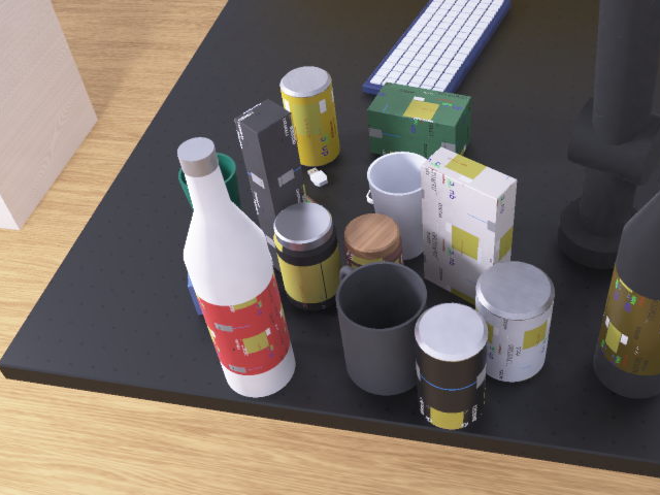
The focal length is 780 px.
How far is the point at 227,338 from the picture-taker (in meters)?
0.750

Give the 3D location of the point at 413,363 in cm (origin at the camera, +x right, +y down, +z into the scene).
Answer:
(8.3, 11.6, 77.8)

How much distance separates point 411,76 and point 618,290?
569 millimetres

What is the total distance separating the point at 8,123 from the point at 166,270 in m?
1.418

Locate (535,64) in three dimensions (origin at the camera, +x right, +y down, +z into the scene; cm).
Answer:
(31.2, -27.8, 118.0)

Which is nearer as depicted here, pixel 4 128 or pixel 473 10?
pixel 473 10

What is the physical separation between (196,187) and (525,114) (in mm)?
613

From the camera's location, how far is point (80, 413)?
70.61 inches

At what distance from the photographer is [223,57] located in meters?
1.286

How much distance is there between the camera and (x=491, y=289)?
0.743 meters

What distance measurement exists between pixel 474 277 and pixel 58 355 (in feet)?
1.549

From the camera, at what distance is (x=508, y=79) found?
1160 millimetres

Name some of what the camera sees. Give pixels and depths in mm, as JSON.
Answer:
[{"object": "mug", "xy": [381, 307], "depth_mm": 835}, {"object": "box", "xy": [271, 164], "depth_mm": 810}, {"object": "bottle", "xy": [659, 273], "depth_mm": 641}, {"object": "jar", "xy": [307, 255], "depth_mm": 821}]

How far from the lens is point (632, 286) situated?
2.198 feet

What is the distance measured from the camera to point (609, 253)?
86.3 cm

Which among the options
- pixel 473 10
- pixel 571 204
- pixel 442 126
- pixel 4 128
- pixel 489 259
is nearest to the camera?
pixel 489 259

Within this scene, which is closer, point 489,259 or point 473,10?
point 489,259

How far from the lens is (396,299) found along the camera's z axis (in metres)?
0.821
